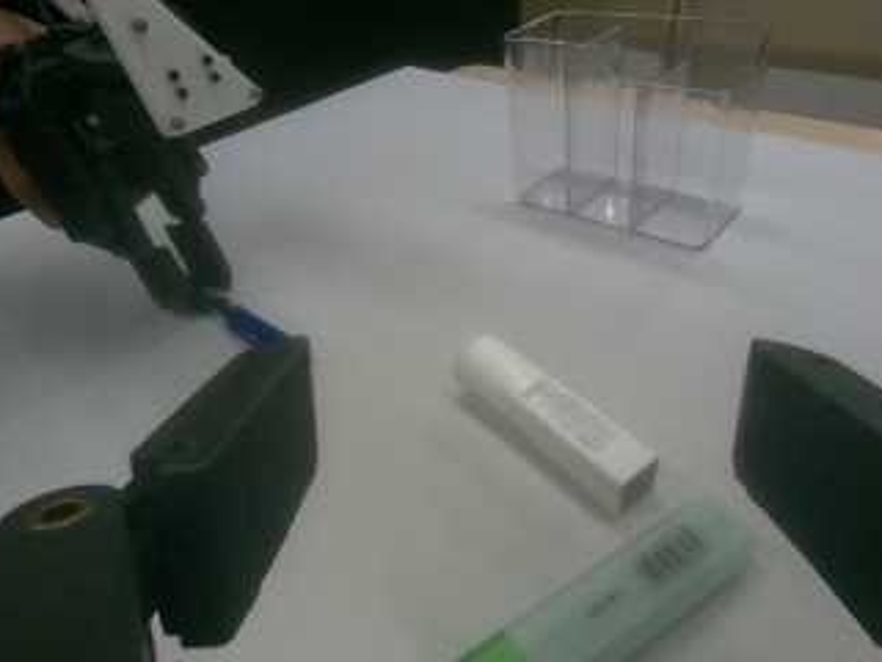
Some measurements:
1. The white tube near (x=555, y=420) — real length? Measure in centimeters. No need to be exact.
9 cm
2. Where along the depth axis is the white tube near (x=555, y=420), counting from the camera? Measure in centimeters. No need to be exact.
21 cm
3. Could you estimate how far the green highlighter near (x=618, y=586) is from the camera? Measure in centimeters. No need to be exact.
17 cm
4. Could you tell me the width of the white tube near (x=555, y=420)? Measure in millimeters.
25 mm
